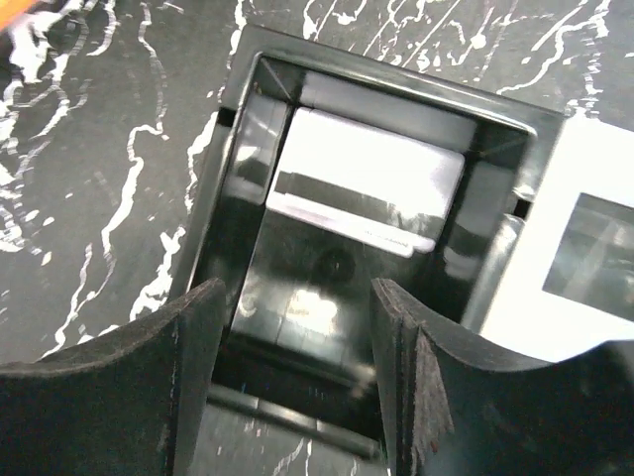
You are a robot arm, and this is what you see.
If I'm looking through this camera, how far away is pixel (386, 78) in millimeters? -> 139 mm
Estimate the camera's range to pixel (575, 309). Answer in millimeters. -> 213 mm
How far off is pixel (294, 95) from whoever took this picture in millimeters? -> 191 mm
Quick one: depth of pixel (362, 263) in millimeters? -> 221 mm
More than 480 mm between the camera and pixel (120, 62)? (Y/N) -> N
Is it pixel (165, 415) or pixel (397, 43) that's farther from the camera? -> pixel (397, 43)
Estimate the real-world distance between pixel (386, 78) and pixel (294, 95). Answer in millimeters. -> 65 mm
If you measured straight from pixel (165, 415) to pixel (575, 309) with a ruler, what would you get in millimeters? -> 216 mm
